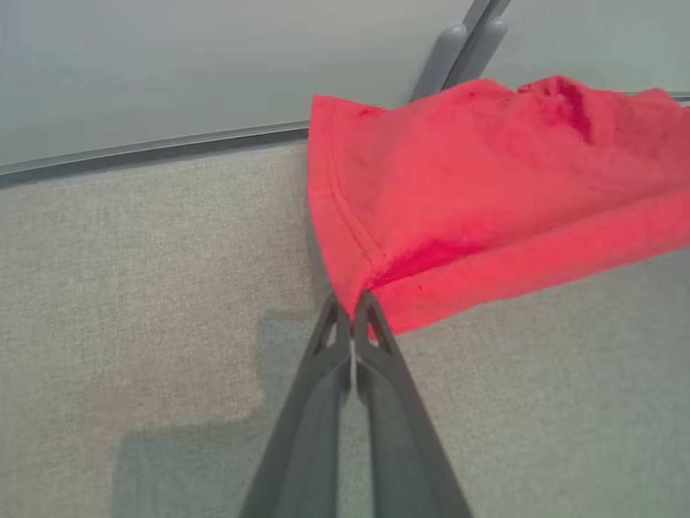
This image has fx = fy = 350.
In this picture, how far from the camera is point (269, 55)? In centimetres, please. Tell me briefly. Around 43.6 centimetres.
Which is more close to camera, point (19, 445) or point (608, 437)? Tell me briefly. It looks like point (19, 445) is nearer.
How far is point (600, 380) from me, looking through this camera? In centimetres, please. Tell me briefly. 24.2 centimetres, roughly.
